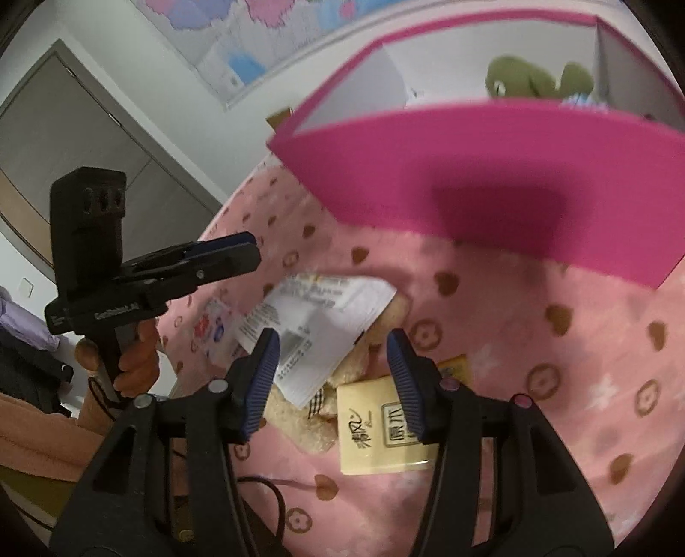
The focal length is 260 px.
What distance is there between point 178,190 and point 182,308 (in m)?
1.145

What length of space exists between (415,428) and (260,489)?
0.152 meters

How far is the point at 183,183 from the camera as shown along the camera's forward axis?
120.2cm

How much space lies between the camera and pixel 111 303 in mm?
104

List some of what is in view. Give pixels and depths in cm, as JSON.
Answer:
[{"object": "pink box", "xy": [492, 172], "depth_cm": 10.0}]

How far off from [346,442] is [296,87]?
56.4cm

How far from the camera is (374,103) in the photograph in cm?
26.5

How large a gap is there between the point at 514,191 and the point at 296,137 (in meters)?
0.134

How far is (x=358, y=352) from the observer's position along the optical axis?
0.466ft

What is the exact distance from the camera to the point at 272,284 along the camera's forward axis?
259 mm

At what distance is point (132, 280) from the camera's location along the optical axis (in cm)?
13.1

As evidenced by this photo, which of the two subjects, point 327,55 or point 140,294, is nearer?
point 140,294

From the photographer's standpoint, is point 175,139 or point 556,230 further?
point 175,139

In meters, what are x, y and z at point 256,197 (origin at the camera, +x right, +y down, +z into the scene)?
(-0.125, -0.117, 0.412)

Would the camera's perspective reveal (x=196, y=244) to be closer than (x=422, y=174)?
No

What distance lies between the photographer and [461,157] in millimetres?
104

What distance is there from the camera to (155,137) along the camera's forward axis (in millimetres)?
1018

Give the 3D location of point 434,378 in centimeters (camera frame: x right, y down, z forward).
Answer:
(3.6, 3.9, 8.3)
